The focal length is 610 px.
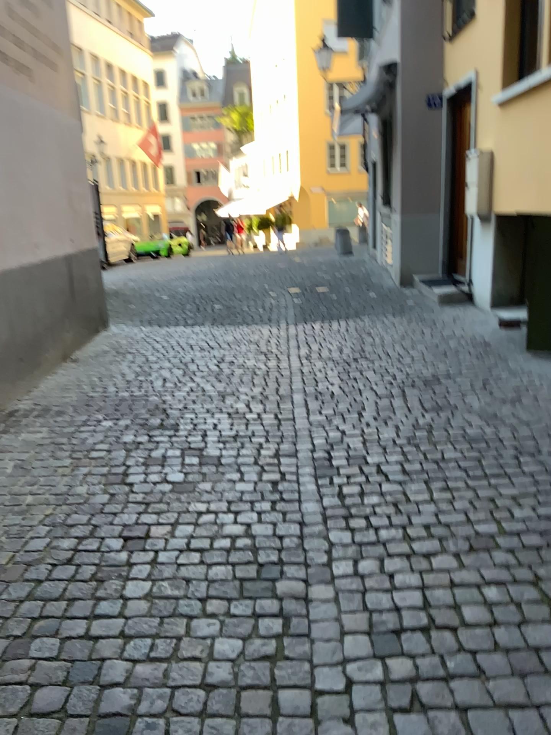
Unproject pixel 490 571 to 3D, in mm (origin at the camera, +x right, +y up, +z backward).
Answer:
(726, -711, -2043)

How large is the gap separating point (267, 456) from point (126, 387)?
5.24ft

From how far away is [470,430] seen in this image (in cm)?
319

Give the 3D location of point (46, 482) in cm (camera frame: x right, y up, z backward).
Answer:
(-109, -59, -290)

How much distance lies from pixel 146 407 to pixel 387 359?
1.87 m

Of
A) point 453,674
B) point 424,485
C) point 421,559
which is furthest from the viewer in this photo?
point 424,485

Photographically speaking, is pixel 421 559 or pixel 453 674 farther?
pixel 421 559

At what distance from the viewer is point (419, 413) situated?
138 inches

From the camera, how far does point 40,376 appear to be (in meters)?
4.73

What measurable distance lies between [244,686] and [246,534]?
776 mm

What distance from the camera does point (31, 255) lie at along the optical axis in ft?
15.7

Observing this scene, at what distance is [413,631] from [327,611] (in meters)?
0.28

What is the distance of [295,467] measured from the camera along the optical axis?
2969 millimetres

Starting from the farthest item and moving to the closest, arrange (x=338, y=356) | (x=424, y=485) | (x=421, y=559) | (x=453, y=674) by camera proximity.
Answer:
(x=338, y=356) > (x=424, y=485) > (x=421, y=559) > (x=453, y=674)

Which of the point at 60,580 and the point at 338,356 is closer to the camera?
the point at 60,580

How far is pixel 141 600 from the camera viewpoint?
2.04 meters

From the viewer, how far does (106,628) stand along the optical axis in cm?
190

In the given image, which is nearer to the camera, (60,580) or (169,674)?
(169,674)

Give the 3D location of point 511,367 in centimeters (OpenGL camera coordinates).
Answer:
(162, -6, -416)

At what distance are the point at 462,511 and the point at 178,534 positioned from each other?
1.14m

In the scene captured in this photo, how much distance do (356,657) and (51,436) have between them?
92.0 inches

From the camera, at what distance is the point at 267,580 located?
2119 millimetres

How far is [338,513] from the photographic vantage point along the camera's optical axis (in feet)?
8.25
